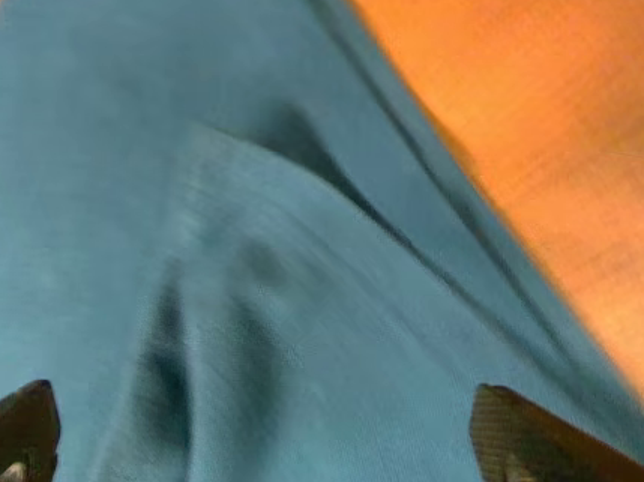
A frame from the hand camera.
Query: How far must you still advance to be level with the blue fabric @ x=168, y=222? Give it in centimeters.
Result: Roughly 10.7 cm.
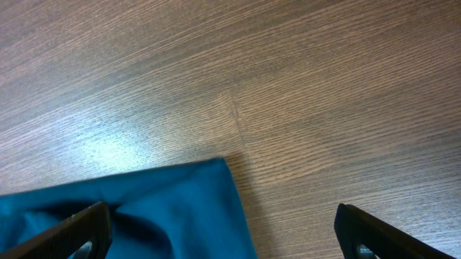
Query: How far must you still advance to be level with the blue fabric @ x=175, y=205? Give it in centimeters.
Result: Roughly 10.6 cm.
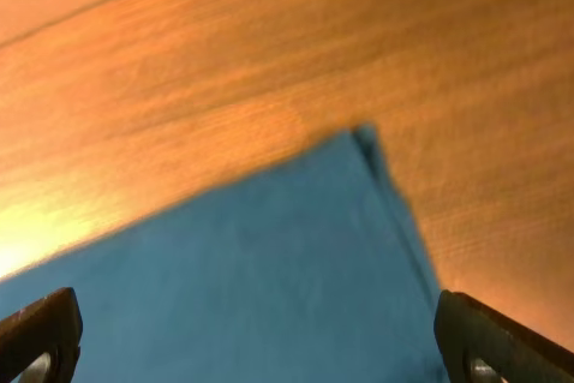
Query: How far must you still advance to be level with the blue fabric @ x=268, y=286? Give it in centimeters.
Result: Roughly 12.7 cm.
